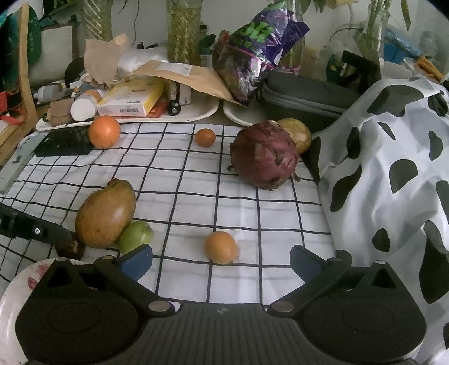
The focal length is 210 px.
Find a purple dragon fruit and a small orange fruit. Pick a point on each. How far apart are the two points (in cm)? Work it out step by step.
Purple dragon fruit: pixel (264, 157), depth ≈ 20.3 cm
Small orange fruit: pixel (221, 247), depth ≈ 17.4 cm
Gap in the image plane ≈ 9.2 cm
Depth gap = 20.3 - 17.4 = 2.9 cm
Total distance = √(gap in the image plane² + depth gap²) = √(9.2² + 2.9²) = 9.6 cm
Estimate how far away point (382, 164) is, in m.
0.181
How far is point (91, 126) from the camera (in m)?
0.257
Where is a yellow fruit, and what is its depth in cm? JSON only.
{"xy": [297, 133], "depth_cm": 25.7}
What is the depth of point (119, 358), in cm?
3.3
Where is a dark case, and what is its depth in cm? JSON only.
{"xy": [309, 93], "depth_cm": 27.7}
